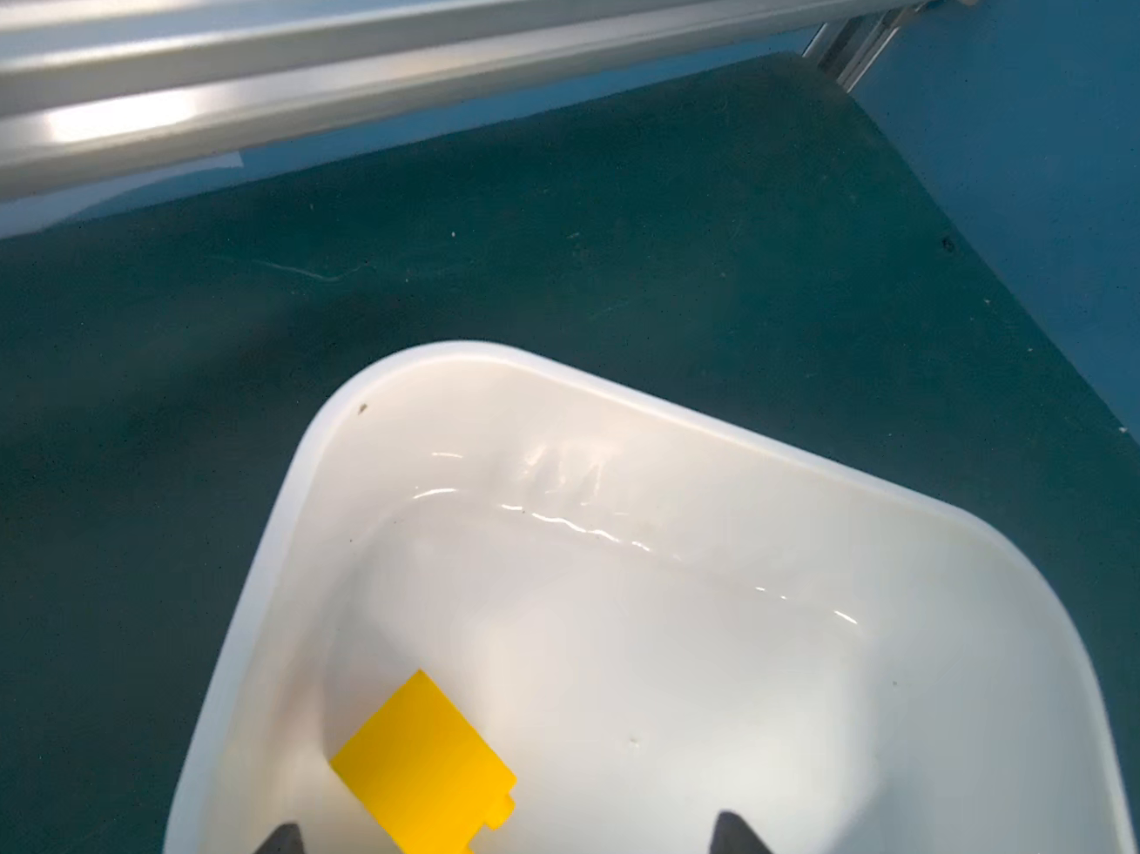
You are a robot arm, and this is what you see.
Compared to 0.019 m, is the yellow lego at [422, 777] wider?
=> Yes.
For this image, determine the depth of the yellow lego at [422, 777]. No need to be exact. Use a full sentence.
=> Relative to the camera, the yellow lego at [422, 777] sits at a depth of 6 in.
